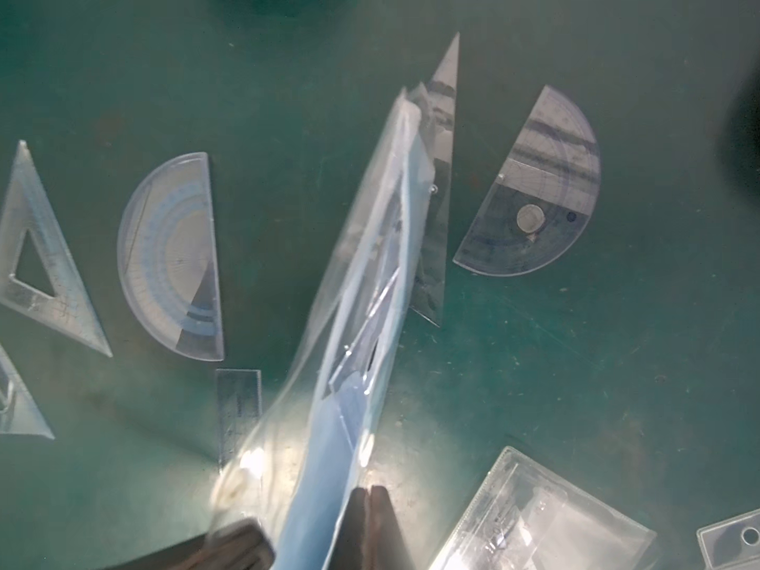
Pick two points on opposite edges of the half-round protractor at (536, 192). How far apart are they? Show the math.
True span ≈ 4.9 cm
Edges: (499, 173), (589, 221)
Span in pixels = √((589 − 499)² + (221 − 173)²) = 102 px
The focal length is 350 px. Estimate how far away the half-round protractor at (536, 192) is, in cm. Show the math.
Distance from the camera = focal length × true span ÷ span in pixels = 350 × 4.9 ÷ 102 = 16.8 cm
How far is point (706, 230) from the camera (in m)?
0.168
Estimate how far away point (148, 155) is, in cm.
19.5
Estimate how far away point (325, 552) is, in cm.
9.8
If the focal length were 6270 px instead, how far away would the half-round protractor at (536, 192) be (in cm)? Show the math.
Distance from the camera = focal length × true span ÷ span in pixels = 6270 × 4.9 ÷ 102 = 301.2 cm
